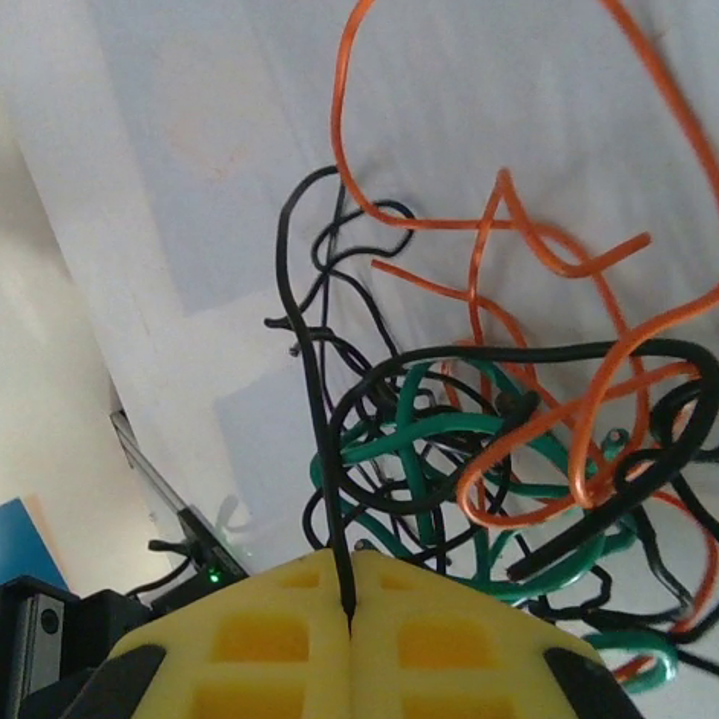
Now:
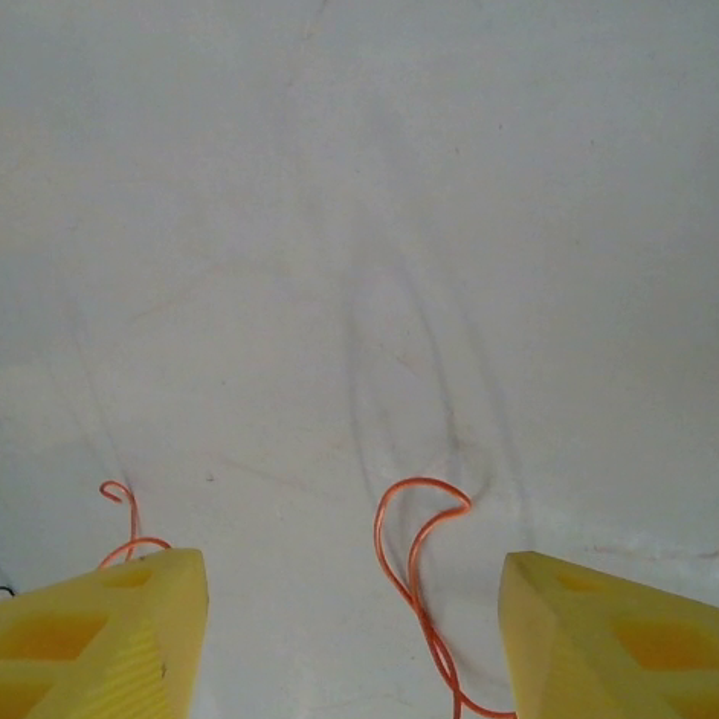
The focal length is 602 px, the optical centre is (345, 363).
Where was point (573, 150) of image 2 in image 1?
out of view
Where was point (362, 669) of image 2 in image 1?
out of view
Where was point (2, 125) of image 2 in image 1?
[205, 110]
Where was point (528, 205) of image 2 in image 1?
out of view
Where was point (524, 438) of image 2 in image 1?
out of view
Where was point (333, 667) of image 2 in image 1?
out of view
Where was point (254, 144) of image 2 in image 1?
[576, 146]
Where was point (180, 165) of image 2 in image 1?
[443, 171]
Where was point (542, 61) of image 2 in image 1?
out of view
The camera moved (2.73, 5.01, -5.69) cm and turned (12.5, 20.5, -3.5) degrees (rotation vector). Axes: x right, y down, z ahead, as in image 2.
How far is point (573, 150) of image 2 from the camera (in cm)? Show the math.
Match in image 1: out of view, so can't triangulate
Estimated depth: about 12.1 cm
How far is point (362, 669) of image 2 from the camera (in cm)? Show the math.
Match in image 1: out of view, so can't triangulate
Estimated depth: about 18.9 cm
